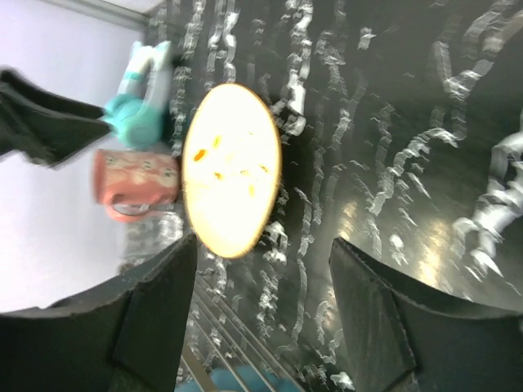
Prompt: Would telling the robot to swing its gripper rightward in the camera frame send it away from it or toward it, with respect to the pink mug?
a. away from it
b. toward it
Response: a. away from it

Prompt: From which side should air be blown at the pink mug to move it away from the photo's middle, right or left?
a. left
b. right
Response: b. right

